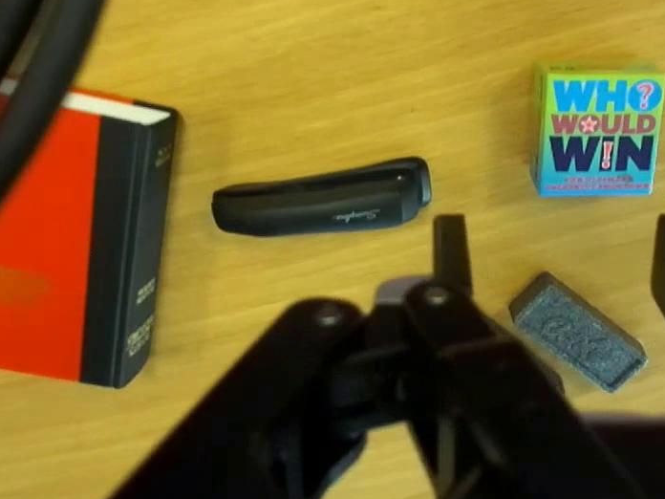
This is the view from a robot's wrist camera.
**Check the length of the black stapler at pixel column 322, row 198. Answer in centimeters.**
roughly 17.2 cm

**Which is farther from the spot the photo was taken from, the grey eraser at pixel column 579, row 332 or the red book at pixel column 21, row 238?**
the grey eraser

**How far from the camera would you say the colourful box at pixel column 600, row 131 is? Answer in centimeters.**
roughly 51.4 cm

